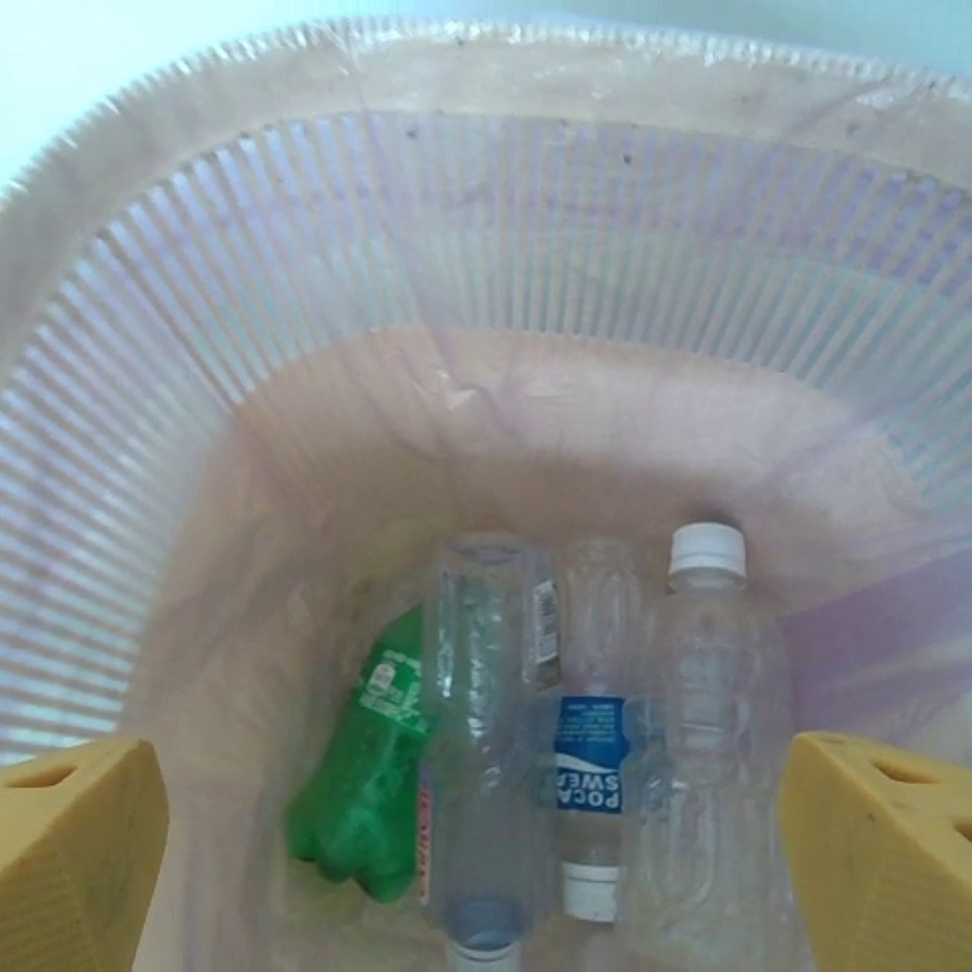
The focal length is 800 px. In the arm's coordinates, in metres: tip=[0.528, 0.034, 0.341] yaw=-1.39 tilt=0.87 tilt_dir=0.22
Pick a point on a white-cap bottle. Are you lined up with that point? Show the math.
White-cap bottle: at (705, 649)
Where the gripper would land if lowered vertically: (498, 812)
Gap right in the picture ≈ 0.081 m
Gap up in the picture ≈ 0.057 m
Picture right, in the arm's axes = (cos(yaw), sin(yaw)) = (cos(-1.39), sin(-1.39)) = (0.180, -0.984)
Picture up, in the arm's axes = (-sin(yaw), cos(yaw)) = (0.984, 0.180)
Move = gap right × picture right + gap up × picture up = 0.081 × (0.180, -0.984) + 0.057 × (0.984, 0.180) = (0.071, -0.069) m
Goal = tip + move = (0.528, 0.034) + (0.071, -0.069) = (0.599, -0.035) m
Length of the move = √(0.071² + (-0.069)²) = 0.099 m
Lined up (within 0.02 m)? 0.099 ≥ 0.02, so no
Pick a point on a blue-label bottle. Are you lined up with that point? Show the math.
Blue-label bottle: at (594, 740)
Where the gripper would land if lowered vertically: (498, 812)
Gap right in the picture ≈ 0.041 m
Gap up in the picture ≈ 0.029 m
Picture right, in the arm's axes = (cos(yaw), sin(yaw)) = (cos(-1.39), sin(-1.39)) = (0.180, -0.984)
Picture up, in the arm's axes = (-sin(yaw), cos(yaw)) = (0.984, 0.180)
Move = gap right × picture right + gap up × picture up = 0.041 × (0.180, -0.984) + 0.029 × (0.984, 0.180) = (0.036, -0.035) m
Goal = tip + move = (0.528, 0.034) + (0.036, -0.035) = (0.564, -0.001) m
Length of the move = √(0.036² + (-0.035)²) = 0.050 m
Lined up (within 0.02 m)? 0.050 ≥ 0.02, so no
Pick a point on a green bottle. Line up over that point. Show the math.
Green bottle: at (355, 780)
Where the gripper would land if lowered vertically: (498, 812)
Gap right in the picture ≈ -0.061 m
Gap up in the picture ≈ 0.014 m
Picture right, in the arm's axes = (cos(yaw), sin(yaw)) = (cos(-1.39), sin(-1.39)) = (0.180, -0.984)
Picture up, in the arm's axes = (-sin(yaw), cos(yaw)) = (0.984, 0.180)
Move = gap right × picture right + gap up × picture up = -0.061 × (0.180, -0.984) + 0.014 × (0.984, 0.180) = (0.003, 0.063) m
Goal = tip + move = (0.528, 0.034) + (0.003, 0.063) = (0.531, 0.097) m
Length of the move = √(0.003² + 0.063²) = 0.063 m
Lined up before the move (within 0.02 m)? 0.063 ≥ 0.02, so no
